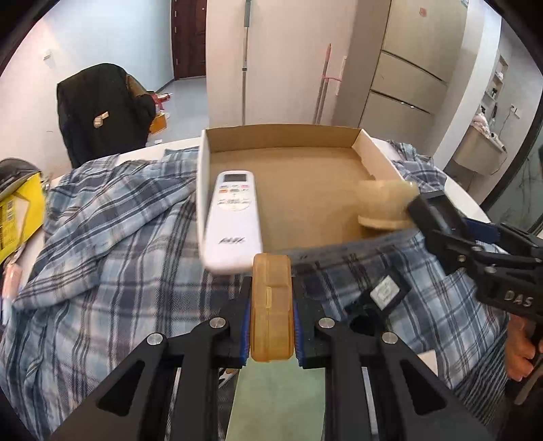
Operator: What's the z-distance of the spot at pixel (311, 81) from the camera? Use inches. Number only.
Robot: 45.8
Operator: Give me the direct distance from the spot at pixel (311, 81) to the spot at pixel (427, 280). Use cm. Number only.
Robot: 145.8
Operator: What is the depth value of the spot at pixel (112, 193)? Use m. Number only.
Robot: 0.201
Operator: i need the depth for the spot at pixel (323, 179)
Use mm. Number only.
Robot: 259
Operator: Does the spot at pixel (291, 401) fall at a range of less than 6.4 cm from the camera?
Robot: no
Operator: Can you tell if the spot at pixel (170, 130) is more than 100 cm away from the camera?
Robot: yes
